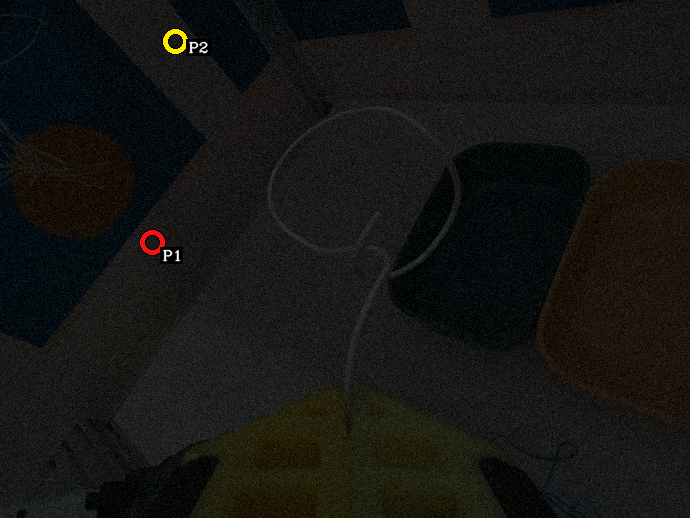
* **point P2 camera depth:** 653 millimetres
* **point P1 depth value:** 703 millimetres
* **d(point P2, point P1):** 319 millimetres
